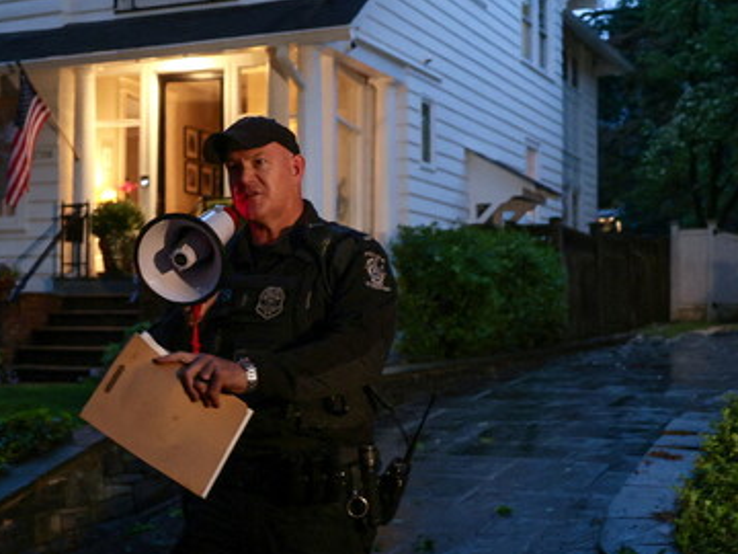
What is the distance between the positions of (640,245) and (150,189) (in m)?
8.40

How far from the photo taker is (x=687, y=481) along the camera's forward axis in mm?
6595

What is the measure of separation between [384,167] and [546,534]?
10.9 meters

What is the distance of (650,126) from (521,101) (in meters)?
11.8

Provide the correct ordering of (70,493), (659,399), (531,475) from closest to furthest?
(70,493), (531,475), (659,399)

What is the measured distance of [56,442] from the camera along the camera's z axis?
7715 millimetres

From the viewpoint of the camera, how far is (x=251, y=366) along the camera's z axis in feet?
10.3

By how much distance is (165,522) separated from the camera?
7755 mm

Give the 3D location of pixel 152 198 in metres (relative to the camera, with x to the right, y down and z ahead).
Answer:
(-2.75, -1.00, 17.05)

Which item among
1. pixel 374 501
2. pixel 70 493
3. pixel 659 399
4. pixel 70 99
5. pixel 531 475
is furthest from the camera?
pixel 70 99

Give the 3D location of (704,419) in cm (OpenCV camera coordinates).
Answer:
(208, 90, 867)

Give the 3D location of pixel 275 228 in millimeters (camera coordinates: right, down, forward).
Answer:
(-249, -126, 3577)

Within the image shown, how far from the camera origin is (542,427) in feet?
34.1

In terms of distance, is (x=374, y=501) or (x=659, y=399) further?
(x=659, y=399)

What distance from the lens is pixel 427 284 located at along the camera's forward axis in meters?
14.5

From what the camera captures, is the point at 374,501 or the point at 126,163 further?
the point at 126,163

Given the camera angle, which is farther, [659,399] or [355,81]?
[355,81]

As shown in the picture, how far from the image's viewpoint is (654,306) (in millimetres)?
22395

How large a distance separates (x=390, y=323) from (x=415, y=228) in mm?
12249

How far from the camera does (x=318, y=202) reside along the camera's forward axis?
15.6 m

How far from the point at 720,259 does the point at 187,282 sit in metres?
20.2

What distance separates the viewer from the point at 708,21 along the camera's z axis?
31.4 meters

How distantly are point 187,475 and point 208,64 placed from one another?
14298 mm
